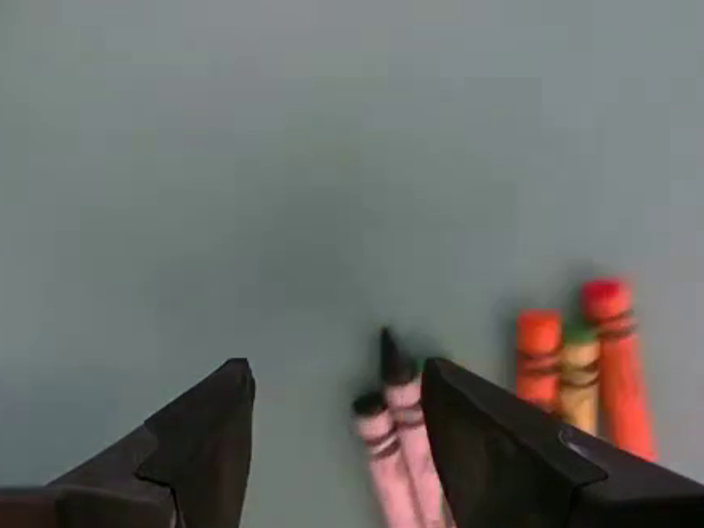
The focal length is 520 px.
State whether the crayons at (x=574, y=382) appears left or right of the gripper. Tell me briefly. It's right for the crayons at (x=574, y=382).
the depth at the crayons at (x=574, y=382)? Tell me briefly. That's 5.2 inches.
